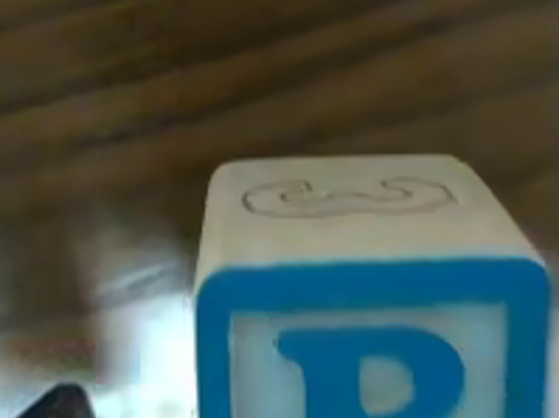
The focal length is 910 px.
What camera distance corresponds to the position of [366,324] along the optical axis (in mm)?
74

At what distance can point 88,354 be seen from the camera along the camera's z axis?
4.29 inches

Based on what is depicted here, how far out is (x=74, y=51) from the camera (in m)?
0.097

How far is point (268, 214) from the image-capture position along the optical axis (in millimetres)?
84

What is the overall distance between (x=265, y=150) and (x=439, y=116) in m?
0.020

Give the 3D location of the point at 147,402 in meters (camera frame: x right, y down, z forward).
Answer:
(-0.015, 0.022, 0.111)

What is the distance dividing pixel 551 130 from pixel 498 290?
0.034 metres

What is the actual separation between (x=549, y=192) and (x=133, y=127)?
4.7 cm

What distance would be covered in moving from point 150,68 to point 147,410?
4.1cm

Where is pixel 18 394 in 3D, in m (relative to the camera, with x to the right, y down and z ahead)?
(-0.030, 0.021, 0.110)

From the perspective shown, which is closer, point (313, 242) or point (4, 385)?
point (313, 242)

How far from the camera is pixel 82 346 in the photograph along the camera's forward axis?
10.9cm

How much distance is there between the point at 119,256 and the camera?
10.5 centimetres

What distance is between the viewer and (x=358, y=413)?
7.7 cm

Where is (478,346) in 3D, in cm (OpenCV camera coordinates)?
(1.7, 1.1, 7.5)

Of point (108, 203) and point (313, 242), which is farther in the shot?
point (108, 203)

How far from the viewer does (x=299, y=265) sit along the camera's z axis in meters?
0.073

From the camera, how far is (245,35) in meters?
0.097

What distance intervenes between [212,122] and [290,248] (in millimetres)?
29
